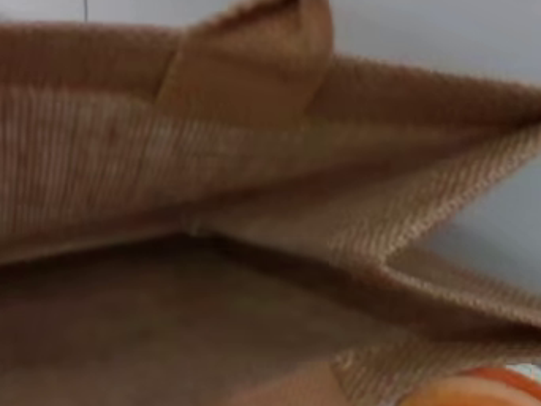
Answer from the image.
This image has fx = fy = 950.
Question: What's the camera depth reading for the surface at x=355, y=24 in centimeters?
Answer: roughly 44.1 cm

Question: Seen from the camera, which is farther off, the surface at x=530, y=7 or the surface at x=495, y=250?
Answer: the surface at x=495, y=250

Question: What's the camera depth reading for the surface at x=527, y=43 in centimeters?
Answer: roughly 39.2 cm

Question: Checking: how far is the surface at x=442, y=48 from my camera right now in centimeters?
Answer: roughly 41.8 cm

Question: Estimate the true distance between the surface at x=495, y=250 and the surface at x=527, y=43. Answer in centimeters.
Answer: roughly 10.0 cm

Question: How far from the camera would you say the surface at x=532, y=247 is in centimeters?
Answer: roughly 43.1 cm

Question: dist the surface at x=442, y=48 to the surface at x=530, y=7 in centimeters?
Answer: roughly 4.4 cm

